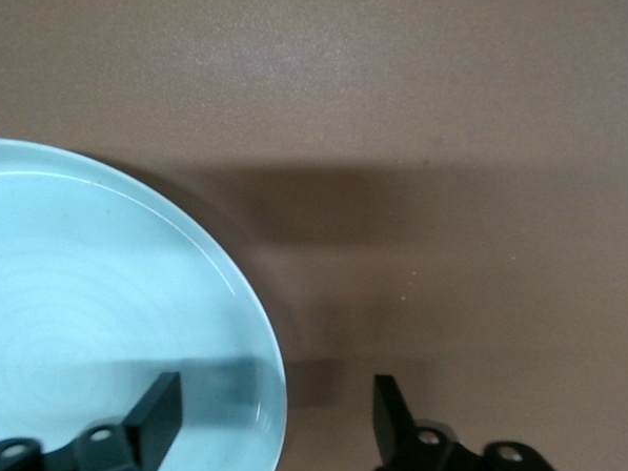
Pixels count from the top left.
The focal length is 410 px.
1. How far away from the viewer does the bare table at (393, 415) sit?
The depth is 12.2 cm.
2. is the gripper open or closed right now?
it's open
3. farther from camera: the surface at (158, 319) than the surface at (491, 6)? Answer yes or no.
yes
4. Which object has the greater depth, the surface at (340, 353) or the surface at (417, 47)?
The more distant is the surface at (340, 353).
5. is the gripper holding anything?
no, nothing held
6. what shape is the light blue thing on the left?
it's round, with part of it cut off by the edge of the photo.
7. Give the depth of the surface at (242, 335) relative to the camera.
15.5 cm, roughly.
